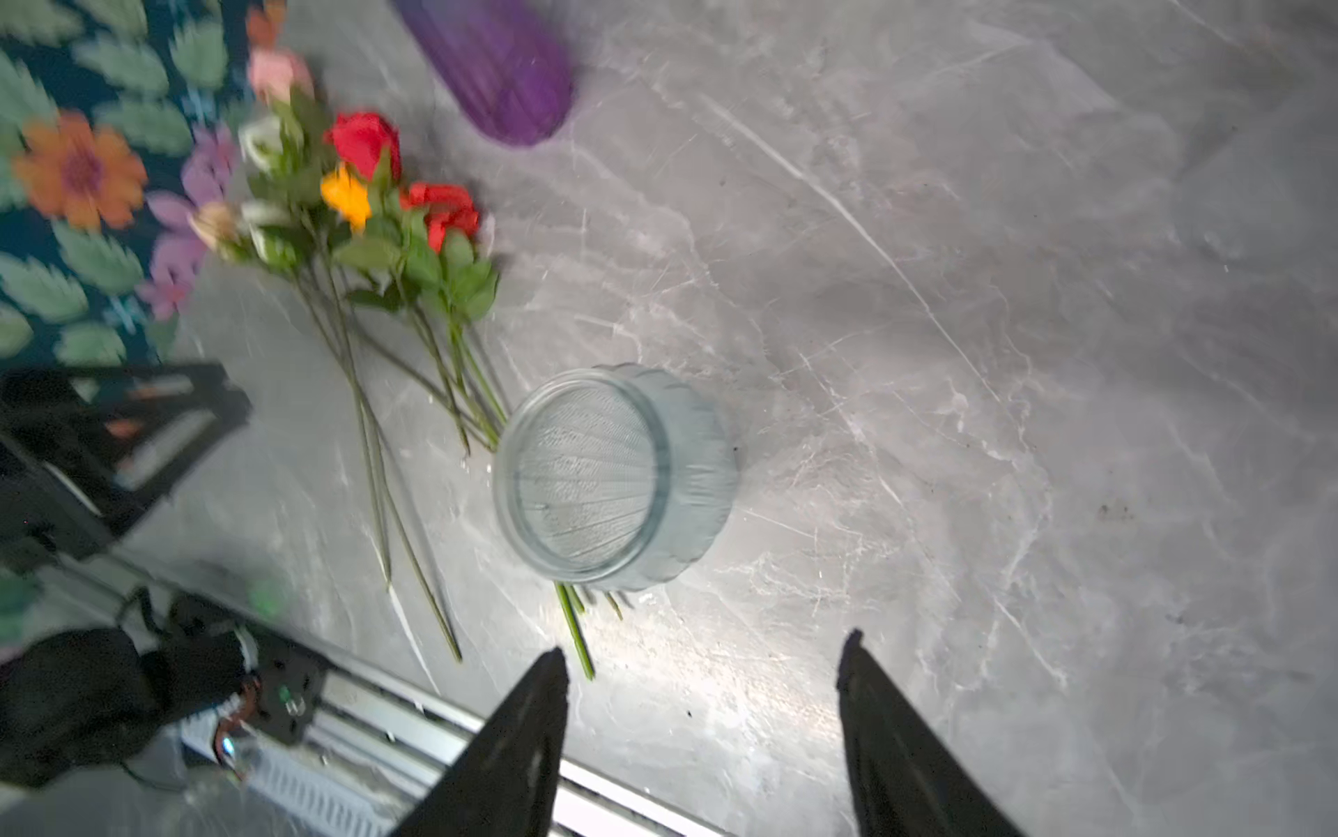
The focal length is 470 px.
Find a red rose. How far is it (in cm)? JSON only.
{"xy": [359, 134], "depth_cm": 39.2}
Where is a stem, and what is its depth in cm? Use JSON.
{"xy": [582, 652], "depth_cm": 37.0}
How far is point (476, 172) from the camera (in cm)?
46.8
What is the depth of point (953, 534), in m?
0.326
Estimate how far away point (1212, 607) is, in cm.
28.8
